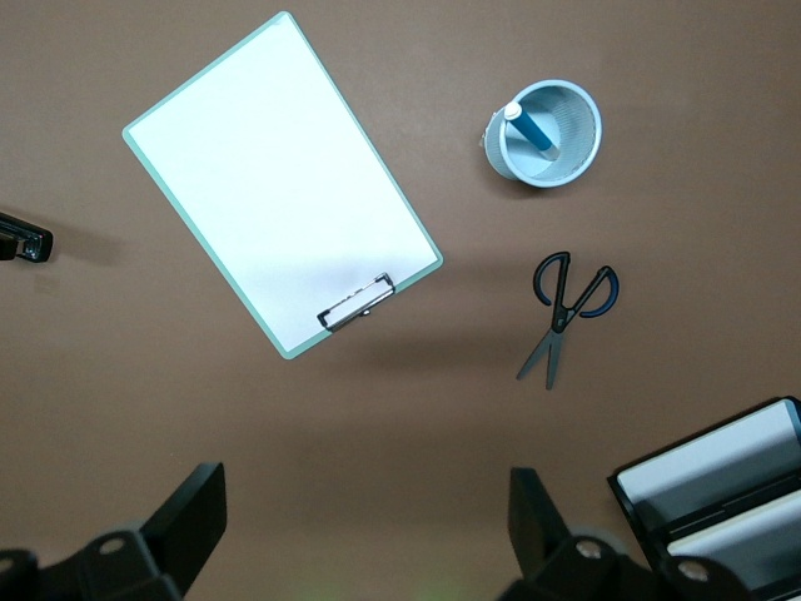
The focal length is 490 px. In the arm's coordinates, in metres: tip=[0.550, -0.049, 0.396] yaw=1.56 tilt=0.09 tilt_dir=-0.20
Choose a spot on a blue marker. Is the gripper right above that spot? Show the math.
Blue marker: pixel (516, 115)
Where the gripper would land: (396, 284)
Error right in the image ≈ 0.105 m
Error up in the image ≈ 0.161 m
Image right, in the arm's axes = (cos(yaw), sin(yaw)) = (cos(1.56), sin(1.56)) = (0.011, 1.000)
Image up, in the arm's axes = (-sin(yaw), cos(yaw)) = (-1.000, 0.011)
Move = error right · image right + error up · image up = 0.105 · (0.011, 1.000) + 0.161 · (-1.000, 0.011) = (-0.160, 0.107) m
Target = tip + move = (0.550, -0.049) + (-0.160, 0.107) = (0.390, 0.058) m
Distance to move = √((-0.160)² + 0.107²) = 0.192 m
Lined up (within 0.02 m)? 0.192 ≥ 0.02, so no
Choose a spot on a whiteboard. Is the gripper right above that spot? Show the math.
Whiteboard: pixel (257, 150)
Where the gripper would land: (396, 284)
Error right in the image ≈ -0.148 m
Error up in the image ≈ 0.148 m
Image right, in the arm's axes = (cos(yaw), sin(yaw)) = (cos(1.56), sin(1.56)) = (0.011, 1.000)
Image up, in the arm's axes = (-sin(yaw), cos(yaw)) = (-1.000, 0.011)
Move = error right · image right + error up · image up = -0.148 · (0.011, 1.000) + 0.148 · (-1.000, 0.011) = (-0.150, -0.146) m
Target = tip + move = (0.550, -0.049) + (-0.150, -0.146) = (0.400, -0.195) m
Distance to move = √((-0.150)² + (-0.146)²) = 0.209 m
Lined up (within 0.02 m)? 0.209 ≥ 0.02, so no
